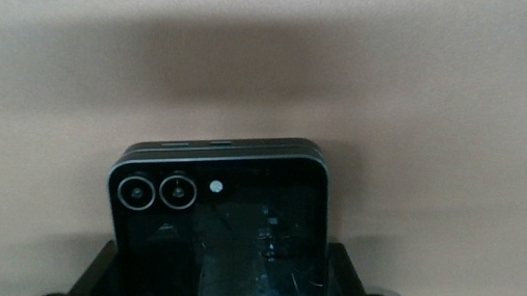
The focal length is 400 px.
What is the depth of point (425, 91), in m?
0.14
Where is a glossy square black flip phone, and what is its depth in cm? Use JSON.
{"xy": [220, 220], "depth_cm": 13.2}
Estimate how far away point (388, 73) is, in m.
0.13
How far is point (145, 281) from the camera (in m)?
0.14
